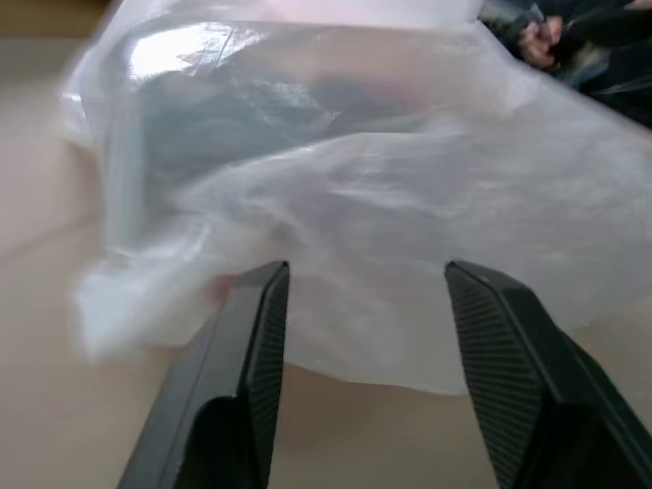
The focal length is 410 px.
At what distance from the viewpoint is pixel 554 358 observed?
0.06 metres

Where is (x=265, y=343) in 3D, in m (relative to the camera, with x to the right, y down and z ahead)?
(-0.010, 0.016, 0.067)

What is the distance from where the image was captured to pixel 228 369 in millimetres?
61

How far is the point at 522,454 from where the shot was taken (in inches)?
2.52

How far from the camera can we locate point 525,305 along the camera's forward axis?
0.07 meters

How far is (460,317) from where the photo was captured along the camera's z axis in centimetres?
9.1

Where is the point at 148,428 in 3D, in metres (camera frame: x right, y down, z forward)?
(-0.025, 0.027, 0.058)

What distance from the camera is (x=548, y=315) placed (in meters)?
0.07

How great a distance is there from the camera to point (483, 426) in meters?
0.08

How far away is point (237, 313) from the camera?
0.238 feet

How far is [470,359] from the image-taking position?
8.5 centimetres
